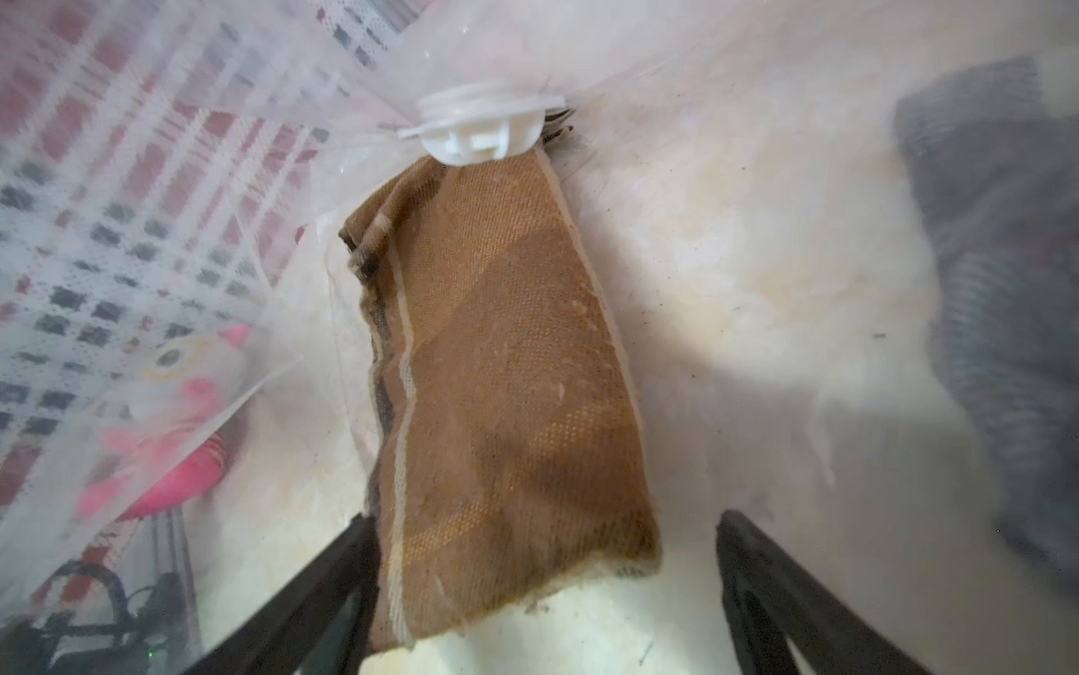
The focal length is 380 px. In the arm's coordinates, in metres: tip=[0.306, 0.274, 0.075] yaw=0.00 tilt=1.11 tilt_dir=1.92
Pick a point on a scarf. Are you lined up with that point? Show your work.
Scarf: pixel (508, 379)
Going straight down, the gripper lands at: (644, 558)
Error right in the picture ≈ -0.033 m
Error up in the picture ≈ 0.060 m
Picture right, in the arm's axes = (cos(yaw), sin(yaw)) = (cos(0.00), sin(0.00)) = (1.000, 0.000)
Picture up, in the arm's axes = (-sin(yaw), cos(yaw)) = (0.000, 1.000)
Move = error right · picture right + error up · picture up = -0.033 · (1.000, 0.000) + 0.060 · (0.000, 1.000) = (-0.033, 0.060) m
Goal = tip + move = (0.306, 0.274) + (-0.033, 0.060) = (0.273, 0.334) m
Length of the move = √((-0.033)² + 0.060²) = 0.068 m
Lined up (within 0.02 m)? 0.068 ≥ 0.02, so no
